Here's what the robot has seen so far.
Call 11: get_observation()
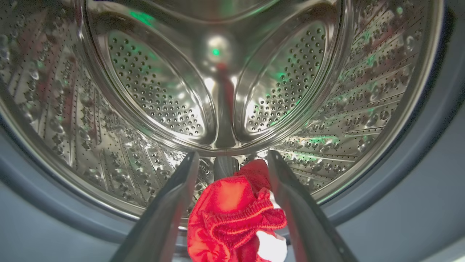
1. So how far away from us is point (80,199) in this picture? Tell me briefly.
Roughly 0.154 metres.
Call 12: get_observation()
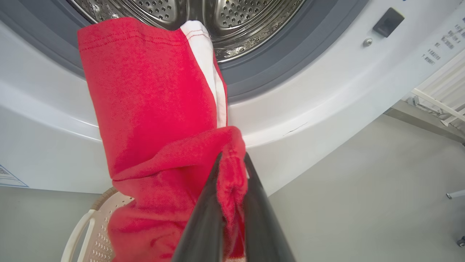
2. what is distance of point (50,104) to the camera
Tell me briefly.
Roughly 0.224 metres.
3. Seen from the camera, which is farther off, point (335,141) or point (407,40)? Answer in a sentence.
Point (335,141) is further away.
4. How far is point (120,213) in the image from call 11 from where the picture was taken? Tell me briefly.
0.175 metres.
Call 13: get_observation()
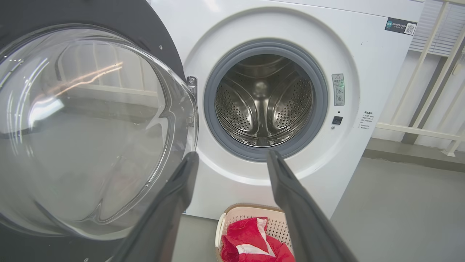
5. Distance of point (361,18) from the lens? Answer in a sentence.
I'd estimate 0.348 metres.
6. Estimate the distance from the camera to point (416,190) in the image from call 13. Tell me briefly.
1.177 metres or so.
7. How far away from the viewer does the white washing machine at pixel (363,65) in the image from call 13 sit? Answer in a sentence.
Its depth is about 0.392 metres.
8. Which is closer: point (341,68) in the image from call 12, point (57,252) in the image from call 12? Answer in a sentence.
Point (341,68) in the image from call 12 sits closer.
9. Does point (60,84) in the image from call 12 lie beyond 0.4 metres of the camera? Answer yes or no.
No
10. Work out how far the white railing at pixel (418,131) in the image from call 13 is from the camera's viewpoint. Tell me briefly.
Somewhere near 1.315 metres.
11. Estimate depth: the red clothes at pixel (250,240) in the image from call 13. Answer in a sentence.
That's 0.559 metres.
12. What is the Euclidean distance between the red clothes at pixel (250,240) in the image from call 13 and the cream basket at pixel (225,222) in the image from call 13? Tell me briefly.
Roughly 0.098 metres.
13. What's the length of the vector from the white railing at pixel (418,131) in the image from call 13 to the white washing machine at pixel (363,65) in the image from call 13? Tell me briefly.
roughly 1.478 metres
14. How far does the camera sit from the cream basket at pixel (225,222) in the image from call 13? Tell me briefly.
0.568 metres.
